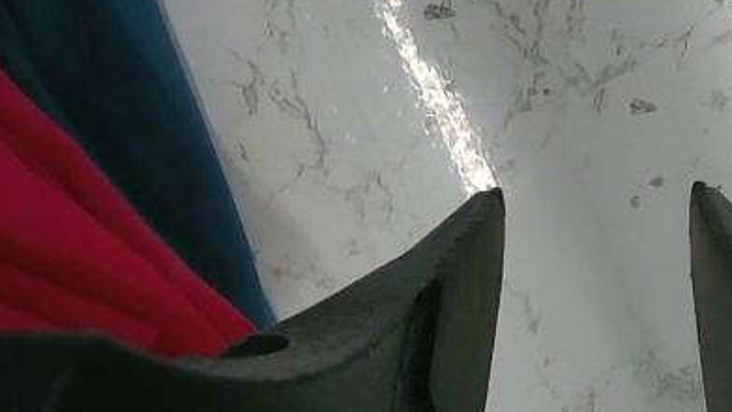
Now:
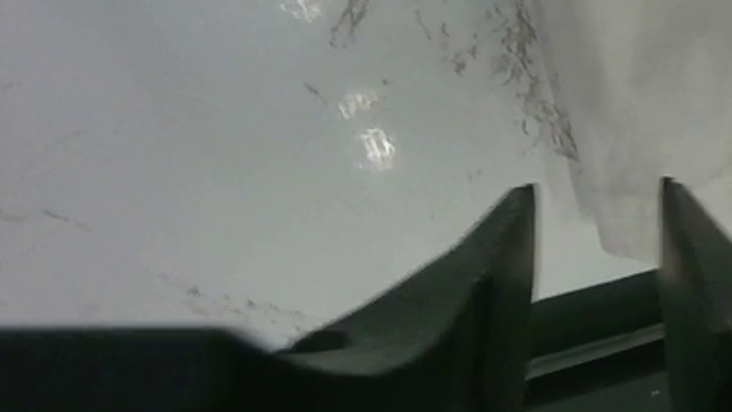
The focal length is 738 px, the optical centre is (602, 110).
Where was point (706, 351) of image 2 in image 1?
on the gripper
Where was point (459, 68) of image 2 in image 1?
out of view
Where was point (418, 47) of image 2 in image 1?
out of view
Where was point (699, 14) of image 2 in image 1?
out of view
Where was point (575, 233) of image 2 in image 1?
out of view
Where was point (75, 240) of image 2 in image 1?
out of view
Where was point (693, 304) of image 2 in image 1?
on the gripper
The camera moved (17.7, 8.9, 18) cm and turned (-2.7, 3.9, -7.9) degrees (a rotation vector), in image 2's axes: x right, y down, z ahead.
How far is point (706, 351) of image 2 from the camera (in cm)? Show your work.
In image 1: it moves with the camera, so can't triangulate
Estimated depth ~ 7.7 cm
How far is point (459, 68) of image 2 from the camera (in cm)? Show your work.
In image 1: out of view, so can't triangulate
Estimated depth ~ 18.4 cm
